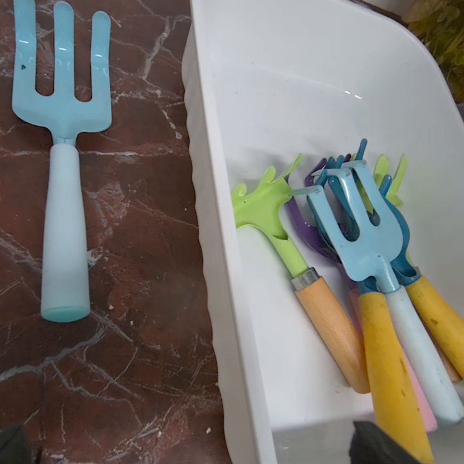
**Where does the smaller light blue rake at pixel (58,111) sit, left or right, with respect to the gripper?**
Left.

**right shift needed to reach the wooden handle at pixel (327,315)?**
Yes.

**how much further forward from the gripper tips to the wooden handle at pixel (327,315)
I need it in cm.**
12.4 centimetres.

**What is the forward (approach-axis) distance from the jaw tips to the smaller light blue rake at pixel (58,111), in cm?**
17.6 centimetres.

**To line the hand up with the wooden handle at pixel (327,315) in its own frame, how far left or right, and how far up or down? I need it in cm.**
Right: 9.8 centimetres, down: 5.0 centimetres.

